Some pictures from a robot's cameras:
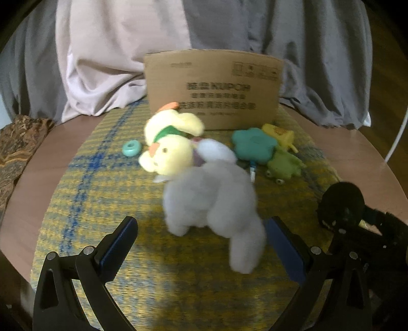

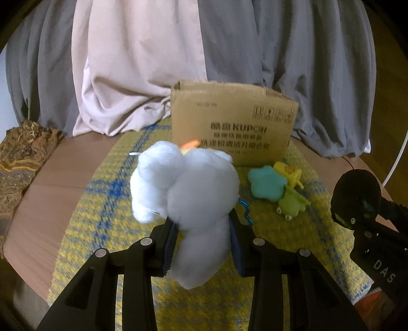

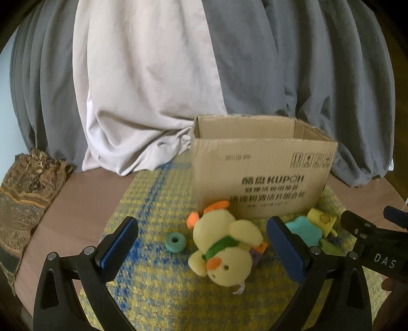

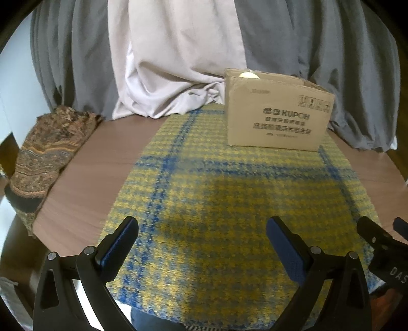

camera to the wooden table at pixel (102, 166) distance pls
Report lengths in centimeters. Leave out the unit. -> 33.3
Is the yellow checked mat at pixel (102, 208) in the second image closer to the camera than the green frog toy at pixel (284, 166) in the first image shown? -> No
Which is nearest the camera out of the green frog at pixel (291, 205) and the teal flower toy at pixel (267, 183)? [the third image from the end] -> green frog
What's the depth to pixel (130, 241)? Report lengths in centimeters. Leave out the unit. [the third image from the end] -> 18.9
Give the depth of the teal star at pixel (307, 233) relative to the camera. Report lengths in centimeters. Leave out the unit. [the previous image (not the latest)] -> 19.2
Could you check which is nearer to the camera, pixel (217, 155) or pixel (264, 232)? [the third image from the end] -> pixel (217, 155)
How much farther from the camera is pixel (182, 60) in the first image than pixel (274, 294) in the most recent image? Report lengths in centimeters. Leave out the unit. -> 6.5
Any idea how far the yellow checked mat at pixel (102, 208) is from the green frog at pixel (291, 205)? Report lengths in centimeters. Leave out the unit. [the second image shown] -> 31.1
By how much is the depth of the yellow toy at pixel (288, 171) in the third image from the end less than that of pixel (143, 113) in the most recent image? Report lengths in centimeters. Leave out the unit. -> 23.2
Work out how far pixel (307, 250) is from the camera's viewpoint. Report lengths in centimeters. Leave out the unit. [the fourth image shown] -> 6.1
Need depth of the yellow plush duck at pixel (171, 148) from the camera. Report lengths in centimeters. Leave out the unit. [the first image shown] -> 18.2
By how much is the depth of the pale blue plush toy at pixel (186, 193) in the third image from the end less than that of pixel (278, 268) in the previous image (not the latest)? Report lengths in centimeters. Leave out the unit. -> 7.8
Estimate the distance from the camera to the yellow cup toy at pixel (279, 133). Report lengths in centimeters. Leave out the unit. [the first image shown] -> 23.6
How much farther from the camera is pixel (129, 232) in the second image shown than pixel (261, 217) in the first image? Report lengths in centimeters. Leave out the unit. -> 3.2
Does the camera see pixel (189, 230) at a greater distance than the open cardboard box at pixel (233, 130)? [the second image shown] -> No
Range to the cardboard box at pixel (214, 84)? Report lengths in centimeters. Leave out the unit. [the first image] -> 22.1
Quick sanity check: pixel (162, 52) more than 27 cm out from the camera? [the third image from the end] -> Yes
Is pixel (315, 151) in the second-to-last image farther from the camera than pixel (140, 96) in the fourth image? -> No
